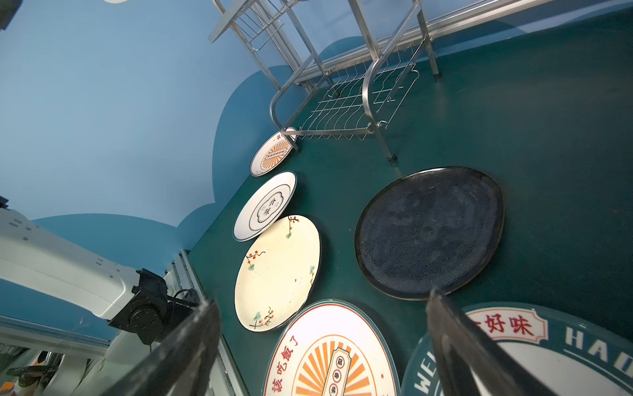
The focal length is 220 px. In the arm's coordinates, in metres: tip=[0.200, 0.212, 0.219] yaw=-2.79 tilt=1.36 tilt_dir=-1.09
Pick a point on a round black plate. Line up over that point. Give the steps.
Round black plate: pixel (429, 227)
Spot straight below the gripper: (431, 384)
Error right in the image: about 0.054 m
Error up in the image: about 0.145 m
Image right, in the arm's axes = (cos(yaw), sin(yaw)) = (cos(-2.79), sin(-2.79)) = (-0.939, -0.344)
Image up, in the arm's axes = (-sin(yaw), cos(yaw)) = (0.344, -0.939)
Move = error right * image right + error up * image up = 0.054 * (-0.939, -0.344) + 0.145 * (0.344, -0.939) = (-0.001, -0.155) m
Goal = tip + move = (0.200, 0.212) + (-0.001, -0.155) = (0.199, 0.057) m
Length of the move = sqrt((-0.001)^2 + (-0.155)^2) = 0.155 m
Lined up before the move (within 0.02 m)? 0.155 >= 0.02, so no
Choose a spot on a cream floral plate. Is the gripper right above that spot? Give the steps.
Cream floral plate: pixel (280, 263)
Spot straight below the gripper: (431, 384)
Error right in the image: about -0.210 m
Error up in the image: about 0.186 m
Image right, in the arm's axes = (cos(yaw), sin(yaw)) = (cos(-2.79), sin(-2.79)) = (-0.939, -0.344)
Image up, in the arm's axes = (-sin(yaw), cos(yaw)) = (0.344, -0.939)
Move = error right * image right + error up * image up = -0.210 * (-0.939, -0.344) + 0.186 * (0.344, -0.939) = (0.261, -0.102) m
Goal = tip + move = (0.200, 0.212) + (0.261, -0.102) = (0.461, 0.110) m
Length of the move = sqrt(0.261^2 + (-0.102)^2) = 0.280 m
Lined up (within 0.02 m)? 0.280 >= 0.02, so no
